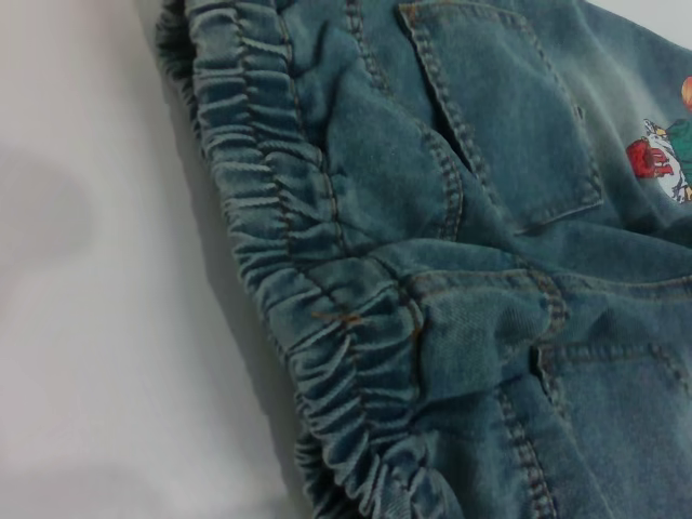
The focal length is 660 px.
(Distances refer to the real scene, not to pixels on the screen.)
Please estimate how far point (x=331, y=230) lies from point (x=367, y=123). Round it.
Answer: about 2 in
What's the range from the camera to point (x=367, y=123)? Round it.
Answer: about 12 in
What's the z-distance of point (x=331, y=230) from the camera? Round it.
Answer: about 11 in
camera to point (x=505, y=263) distance pls
Round it.
Answer: about 12 in
In three-dimensional space, how far apart are point (x=105, y=202) and point (x=388, y=311)? Round it.
Answer: about 5 in
how far away is point (x=255, y=157) from the camera in this shot
Round it.
Answer: about 11 in
Can you tell how far point (x=194, y=223) is from the camera? Round it.
Answer: about 11 in
